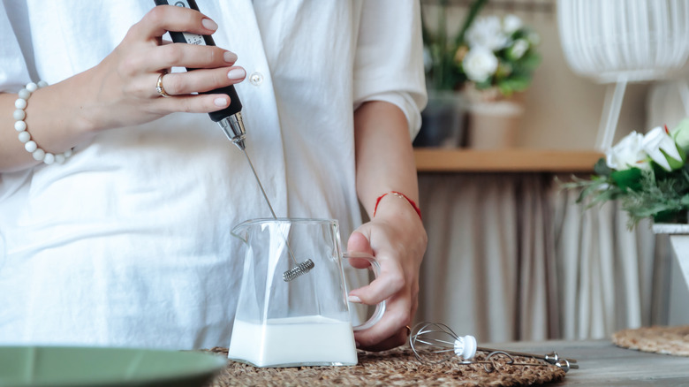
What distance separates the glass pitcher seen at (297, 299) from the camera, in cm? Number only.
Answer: 82.2
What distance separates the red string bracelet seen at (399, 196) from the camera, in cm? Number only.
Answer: 104.1
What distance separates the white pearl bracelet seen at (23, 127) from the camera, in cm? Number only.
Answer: 92.9
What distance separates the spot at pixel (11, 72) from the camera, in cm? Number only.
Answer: 95.2
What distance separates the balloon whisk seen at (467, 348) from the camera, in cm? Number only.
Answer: 86.9
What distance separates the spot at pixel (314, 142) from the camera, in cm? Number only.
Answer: 109.1
